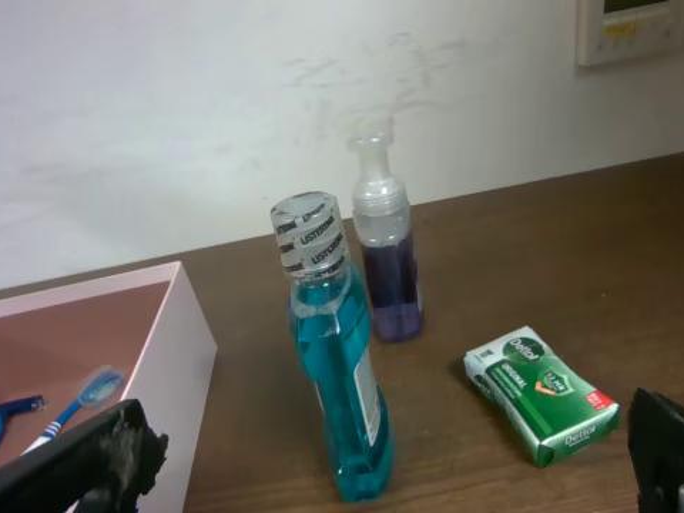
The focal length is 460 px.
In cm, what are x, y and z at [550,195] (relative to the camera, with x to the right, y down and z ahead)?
(26.5, -7.7, 57.1)

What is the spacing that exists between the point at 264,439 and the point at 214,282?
262 mm

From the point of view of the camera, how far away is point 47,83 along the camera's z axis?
54.5 centimetres

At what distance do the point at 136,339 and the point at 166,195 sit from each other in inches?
10.05

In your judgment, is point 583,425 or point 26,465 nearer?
point 26,465

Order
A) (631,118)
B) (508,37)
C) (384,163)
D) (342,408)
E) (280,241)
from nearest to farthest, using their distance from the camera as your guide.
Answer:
1. (280,241)
2. (342,408)
3. (384,163)
4. (508,37)
5. (631,118)

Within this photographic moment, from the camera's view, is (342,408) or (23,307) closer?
(342,408)

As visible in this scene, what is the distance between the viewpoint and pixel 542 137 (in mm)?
580

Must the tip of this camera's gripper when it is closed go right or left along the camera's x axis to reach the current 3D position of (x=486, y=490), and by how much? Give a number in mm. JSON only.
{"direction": "right", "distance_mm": 77}

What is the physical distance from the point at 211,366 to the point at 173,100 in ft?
1.08

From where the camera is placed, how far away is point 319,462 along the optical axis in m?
0.30

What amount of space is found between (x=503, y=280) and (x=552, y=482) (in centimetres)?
21.1

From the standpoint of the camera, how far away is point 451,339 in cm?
37.4

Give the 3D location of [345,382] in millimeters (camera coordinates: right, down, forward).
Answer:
(2, 61, 226)

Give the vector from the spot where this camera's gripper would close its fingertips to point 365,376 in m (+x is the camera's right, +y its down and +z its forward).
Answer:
(0.007, 0.027, 0.141)

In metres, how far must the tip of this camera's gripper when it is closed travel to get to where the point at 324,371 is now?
0.13

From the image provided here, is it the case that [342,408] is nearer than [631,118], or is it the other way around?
[342,408]

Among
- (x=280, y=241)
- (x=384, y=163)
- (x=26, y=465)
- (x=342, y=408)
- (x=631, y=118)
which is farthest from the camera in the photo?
(x=631, y=118)

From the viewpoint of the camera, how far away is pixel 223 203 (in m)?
0.62

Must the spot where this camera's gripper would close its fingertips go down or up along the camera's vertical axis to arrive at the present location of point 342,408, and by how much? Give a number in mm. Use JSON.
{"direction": "down", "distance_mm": 42}

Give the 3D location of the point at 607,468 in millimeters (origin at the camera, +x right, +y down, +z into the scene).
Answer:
(151, 120, 252)

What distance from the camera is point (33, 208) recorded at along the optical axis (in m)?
0.62

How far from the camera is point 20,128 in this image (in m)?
0.57

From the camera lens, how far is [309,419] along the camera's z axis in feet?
1.09

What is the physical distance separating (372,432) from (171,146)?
463 millimetres

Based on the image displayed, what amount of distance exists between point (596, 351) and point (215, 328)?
0.34m

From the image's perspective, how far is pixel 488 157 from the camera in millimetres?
593
